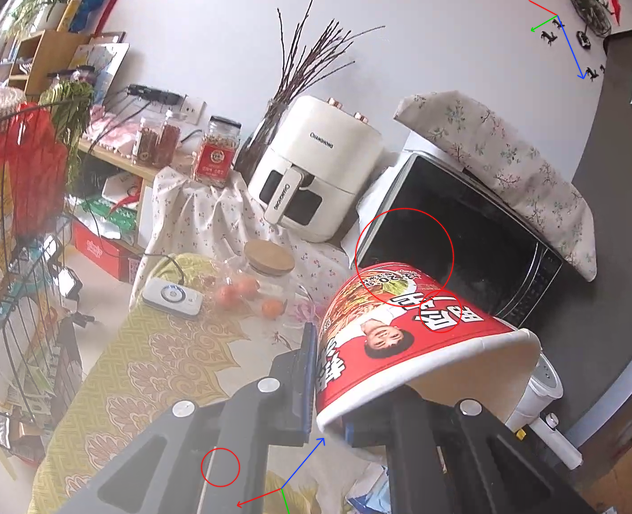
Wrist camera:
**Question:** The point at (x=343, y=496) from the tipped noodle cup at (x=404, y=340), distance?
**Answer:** 11.9 inches

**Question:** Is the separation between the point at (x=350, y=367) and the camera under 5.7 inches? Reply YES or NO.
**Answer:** YES

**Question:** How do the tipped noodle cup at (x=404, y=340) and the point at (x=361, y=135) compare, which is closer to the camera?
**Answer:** the tipped noodle cup at (x=404, y=340)

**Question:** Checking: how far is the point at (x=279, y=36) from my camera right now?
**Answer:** 25.0 inches

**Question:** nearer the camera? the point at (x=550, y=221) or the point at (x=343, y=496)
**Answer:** the point at (x=343, y=496)

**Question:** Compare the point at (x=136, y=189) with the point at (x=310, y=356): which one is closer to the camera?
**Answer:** the point at (x=310, y=356)

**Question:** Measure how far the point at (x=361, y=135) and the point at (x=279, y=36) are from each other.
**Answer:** 19.0 inches

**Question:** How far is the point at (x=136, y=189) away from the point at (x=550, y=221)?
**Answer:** 41.5 inches

